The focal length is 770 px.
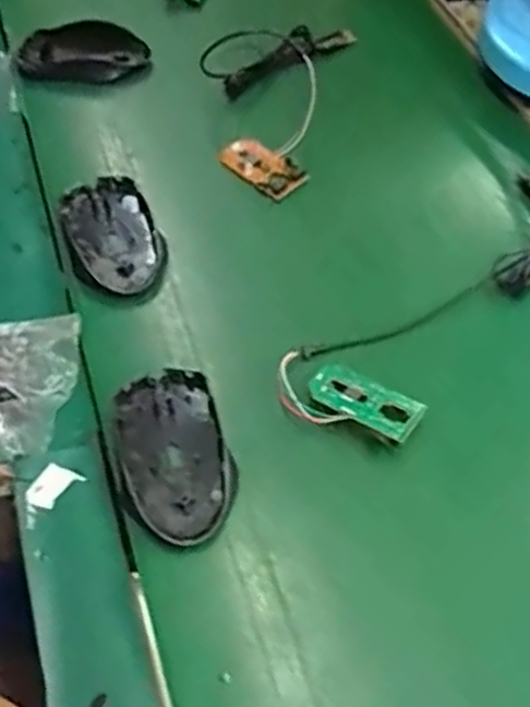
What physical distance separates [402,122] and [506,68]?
4.00 inches

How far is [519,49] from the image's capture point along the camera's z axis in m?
0.690

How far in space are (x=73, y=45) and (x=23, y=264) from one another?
0.274 m

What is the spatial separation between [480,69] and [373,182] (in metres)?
0.128

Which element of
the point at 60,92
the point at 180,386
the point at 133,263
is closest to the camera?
the point at 180,386

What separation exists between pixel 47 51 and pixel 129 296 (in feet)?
0.981

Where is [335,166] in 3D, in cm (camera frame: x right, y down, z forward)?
(6.5, -17.2, 72.3)

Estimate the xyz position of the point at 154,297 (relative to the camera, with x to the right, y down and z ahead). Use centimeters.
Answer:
(-7.7, -3.9, 54.2)

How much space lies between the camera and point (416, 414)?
0.463m

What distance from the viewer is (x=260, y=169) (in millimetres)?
615

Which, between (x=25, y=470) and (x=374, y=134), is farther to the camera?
(x=374, y=134)

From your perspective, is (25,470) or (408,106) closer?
(25,470)

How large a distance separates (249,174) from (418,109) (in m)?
0.185

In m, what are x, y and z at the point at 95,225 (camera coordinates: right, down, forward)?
(-0.124, -0.093, 0.569)

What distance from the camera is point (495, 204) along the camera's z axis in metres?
0.685

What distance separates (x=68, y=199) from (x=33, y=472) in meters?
0.235

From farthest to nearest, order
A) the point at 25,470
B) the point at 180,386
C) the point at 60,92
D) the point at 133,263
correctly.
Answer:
1. the point at 60,92
2. the point at 133,263
3. the point at 180,386
4. the point at 25,470

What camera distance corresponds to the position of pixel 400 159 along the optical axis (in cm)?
70.3

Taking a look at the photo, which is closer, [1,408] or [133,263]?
[1,408]

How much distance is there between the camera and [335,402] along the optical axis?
46.8 centimetres

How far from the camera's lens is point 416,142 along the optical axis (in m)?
0.696

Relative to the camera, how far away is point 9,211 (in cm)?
57.4

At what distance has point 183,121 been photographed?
67.6 centimetres
